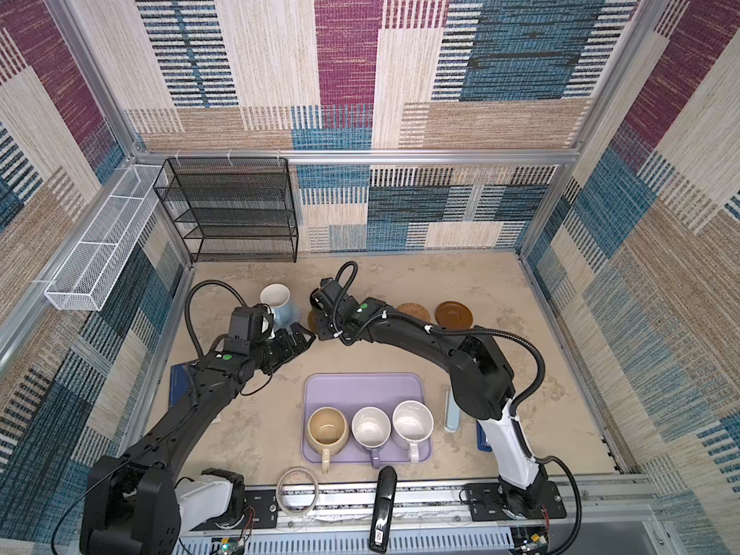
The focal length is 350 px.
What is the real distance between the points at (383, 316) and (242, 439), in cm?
48.7
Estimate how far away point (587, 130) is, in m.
0.90
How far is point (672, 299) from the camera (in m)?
0.70
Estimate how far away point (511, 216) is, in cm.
115.7
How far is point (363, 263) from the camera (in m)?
1.20
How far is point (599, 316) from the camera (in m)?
0.92
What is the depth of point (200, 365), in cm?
58.6
